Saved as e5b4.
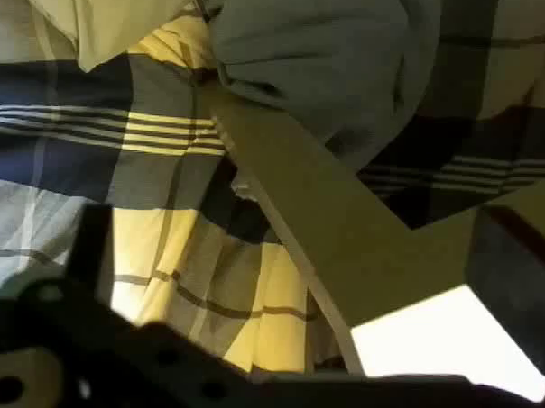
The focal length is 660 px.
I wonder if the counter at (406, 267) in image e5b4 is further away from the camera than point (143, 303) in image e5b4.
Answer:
No
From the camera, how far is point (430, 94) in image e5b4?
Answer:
That's 27.1 in.
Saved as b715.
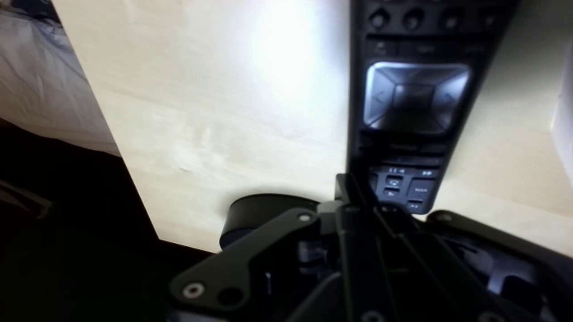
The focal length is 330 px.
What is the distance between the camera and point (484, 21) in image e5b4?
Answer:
About 26.4 in from the camera.
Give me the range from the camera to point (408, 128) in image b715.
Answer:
Maybe 5.2 in.
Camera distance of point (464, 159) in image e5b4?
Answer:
About 28.7 in.
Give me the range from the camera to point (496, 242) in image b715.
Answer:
It's roughly 4.1 in from the lens.
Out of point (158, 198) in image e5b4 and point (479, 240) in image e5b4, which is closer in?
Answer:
Closer: point (479, 240) in image e5b4
